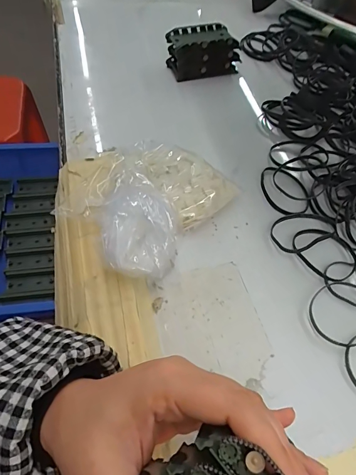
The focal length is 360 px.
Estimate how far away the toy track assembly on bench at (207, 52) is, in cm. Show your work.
Endpoints: (166, 60), (240, 60)
Real size ~ 10.4 cm
Size in pixels = 240 - 166 = 74 px
Depth = focal length * real size / size in pixels = 360 * 10.4 / 74 = 50.6 cm
